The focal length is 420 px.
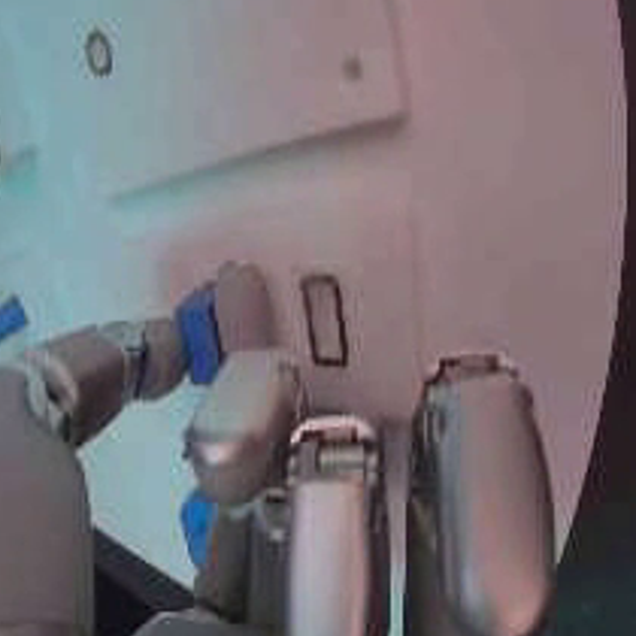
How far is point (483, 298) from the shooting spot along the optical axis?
0.351ft

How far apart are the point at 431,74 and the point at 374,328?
0.055m

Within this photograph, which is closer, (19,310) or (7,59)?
(7,59)

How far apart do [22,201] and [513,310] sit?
0.213m

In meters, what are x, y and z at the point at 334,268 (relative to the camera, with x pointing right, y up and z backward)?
(0.005, 0.011, -0.118)

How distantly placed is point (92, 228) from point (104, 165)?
30 mm

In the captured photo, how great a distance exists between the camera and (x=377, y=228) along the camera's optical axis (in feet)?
0.361

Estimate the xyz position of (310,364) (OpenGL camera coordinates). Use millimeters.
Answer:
(-2, -12, -130)

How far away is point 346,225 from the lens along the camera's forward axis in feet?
0.370

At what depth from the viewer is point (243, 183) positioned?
121 millimetres

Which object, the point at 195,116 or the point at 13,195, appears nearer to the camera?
the point at 195,116

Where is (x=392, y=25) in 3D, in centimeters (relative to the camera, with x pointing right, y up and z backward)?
(2.0, 5.3, -9.0)

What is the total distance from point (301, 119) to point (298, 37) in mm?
16

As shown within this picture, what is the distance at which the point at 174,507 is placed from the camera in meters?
0.221

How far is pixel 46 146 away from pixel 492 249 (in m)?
0.169

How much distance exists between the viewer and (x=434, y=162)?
100 mm

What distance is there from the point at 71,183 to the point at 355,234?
0.120 metres

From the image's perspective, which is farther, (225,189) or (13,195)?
(13,195)

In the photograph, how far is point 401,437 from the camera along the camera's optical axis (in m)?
0.128

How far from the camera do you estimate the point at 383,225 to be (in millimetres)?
109

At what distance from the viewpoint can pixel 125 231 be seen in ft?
0.482
